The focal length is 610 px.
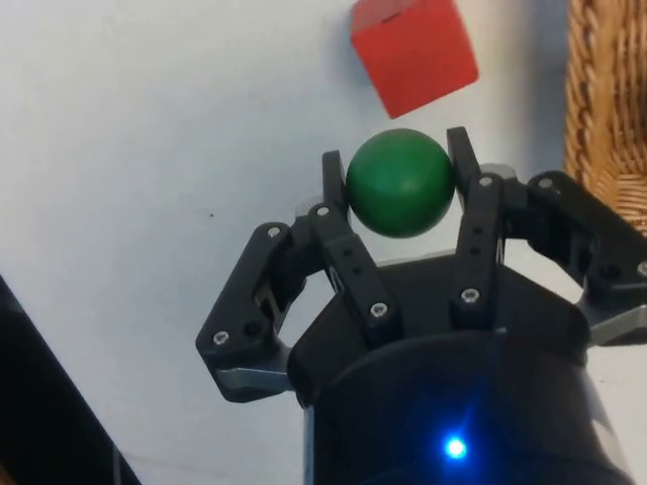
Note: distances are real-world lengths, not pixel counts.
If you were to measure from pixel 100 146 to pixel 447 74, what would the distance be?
0.759ft

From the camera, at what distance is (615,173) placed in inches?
14.49

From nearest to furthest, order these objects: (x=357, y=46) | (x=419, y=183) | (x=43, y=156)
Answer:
(x=419, y=183)
(x=357, y=46)
(x=43, y=156)

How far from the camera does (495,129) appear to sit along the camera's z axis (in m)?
0.38

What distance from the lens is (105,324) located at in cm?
51.4

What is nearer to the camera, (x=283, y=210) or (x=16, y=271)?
(x=283, y=210)

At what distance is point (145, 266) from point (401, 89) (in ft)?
0.83

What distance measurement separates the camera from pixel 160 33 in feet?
1.16

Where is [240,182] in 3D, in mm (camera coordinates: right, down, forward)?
(-58, -48, 414)

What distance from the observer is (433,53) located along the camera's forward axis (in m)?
0.30

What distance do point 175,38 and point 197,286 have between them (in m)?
0.19

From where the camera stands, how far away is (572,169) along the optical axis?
319mm

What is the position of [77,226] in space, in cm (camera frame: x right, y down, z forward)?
(-18.0, -1.9, 44.9)

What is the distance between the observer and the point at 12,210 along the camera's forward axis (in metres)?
0.45

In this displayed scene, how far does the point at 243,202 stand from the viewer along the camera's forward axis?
424 mm

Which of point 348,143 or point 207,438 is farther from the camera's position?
point 207,438

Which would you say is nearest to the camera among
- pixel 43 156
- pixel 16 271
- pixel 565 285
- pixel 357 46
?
pixel 357 46

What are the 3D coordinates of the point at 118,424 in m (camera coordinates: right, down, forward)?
(-0.202, 0.167, 0.604)

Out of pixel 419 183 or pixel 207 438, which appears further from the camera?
pixel 207 438

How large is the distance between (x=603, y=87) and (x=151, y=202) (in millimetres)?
291

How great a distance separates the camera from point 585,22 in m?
0.27

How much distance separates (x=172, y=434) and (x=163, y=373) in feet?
0.31
